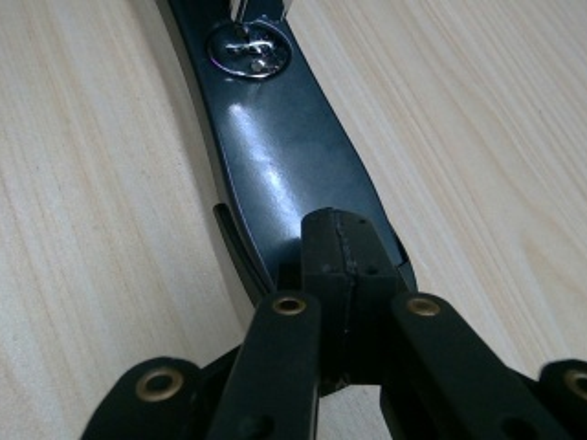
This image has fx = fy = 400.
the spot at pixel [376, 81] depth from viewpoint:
167 millimetres
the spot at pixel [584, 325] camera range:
156 millimetres
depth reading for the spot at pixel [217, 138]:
120 millimetres
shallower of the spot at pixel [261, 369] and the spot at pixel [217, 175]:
The spot at pixel [261, 369]
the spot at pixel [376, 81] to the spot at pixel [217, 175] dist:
86 millimetres
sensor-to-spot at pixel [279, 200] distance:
117 millimetres
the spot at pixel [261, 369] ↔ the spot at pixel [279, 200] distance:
68 millimetres
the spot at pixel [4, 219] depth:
107 millimetres
